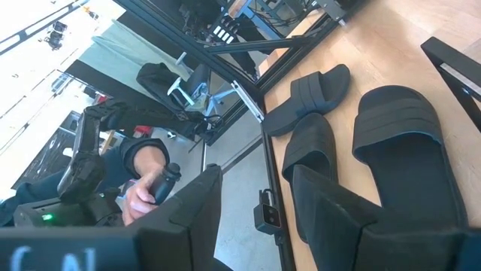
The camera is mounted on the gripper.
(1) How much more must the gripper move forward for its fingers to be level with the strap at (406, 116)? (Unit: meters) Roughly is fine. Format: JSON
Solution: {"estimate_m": 0.22}
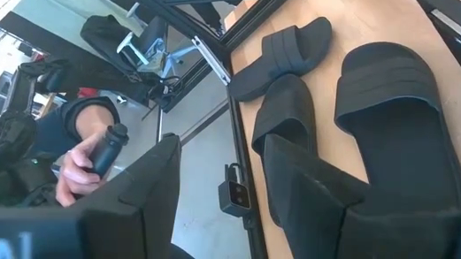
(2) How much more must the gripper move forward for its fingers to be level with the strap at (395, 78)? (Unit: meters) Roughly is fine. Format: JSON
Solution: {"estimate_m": 0.22}
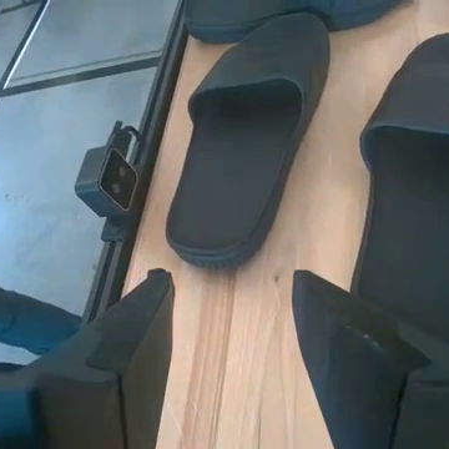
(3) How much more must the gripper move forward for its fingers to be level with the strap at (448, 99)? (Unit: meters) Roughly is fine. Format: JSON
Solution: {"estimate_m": 0.16}
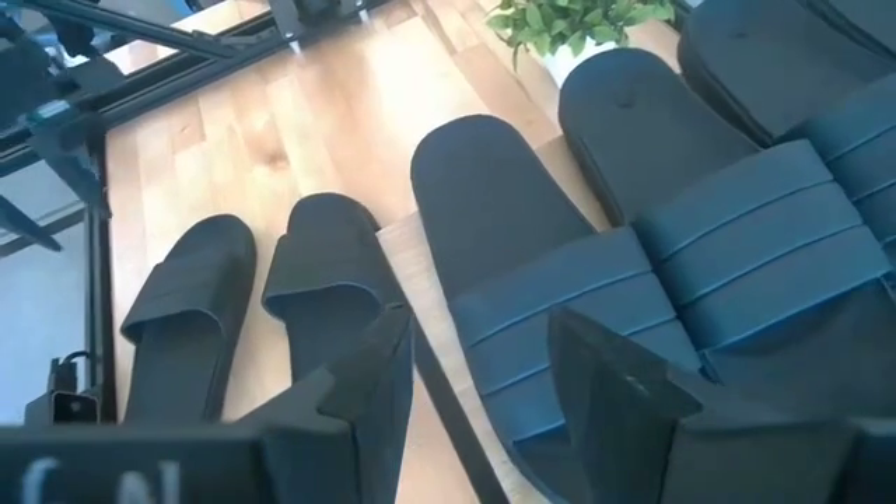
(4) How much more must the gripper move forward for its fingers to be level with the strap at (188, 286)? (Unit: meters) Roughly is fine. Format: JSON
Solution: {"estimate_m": 0.28}
